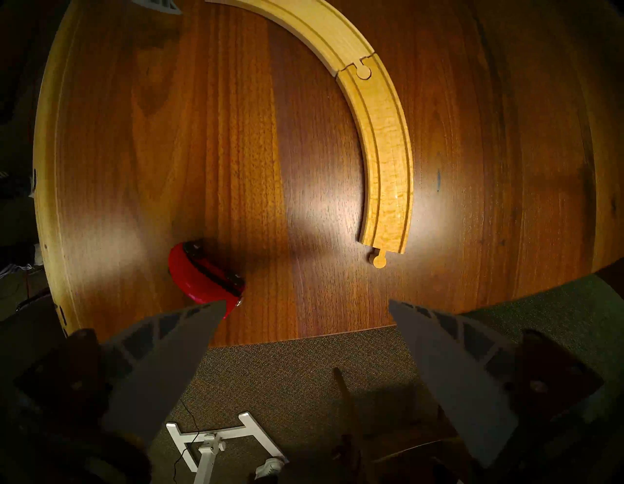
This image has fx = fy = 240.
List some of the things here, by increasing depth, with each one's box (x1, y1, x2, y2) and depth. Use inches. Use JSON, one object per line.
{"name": "red toy train", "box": [168, 241, 245, 317], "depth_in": 6.9}
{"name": "wooden toy train track", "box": [206, 0, 413, 268], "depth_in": 7.1}
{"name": "wooden chair", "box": [333, 368, 475, 484], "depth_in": 26.4}
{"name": "white metal stand", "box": [166, 412, 288, 484], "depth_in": 41.0}

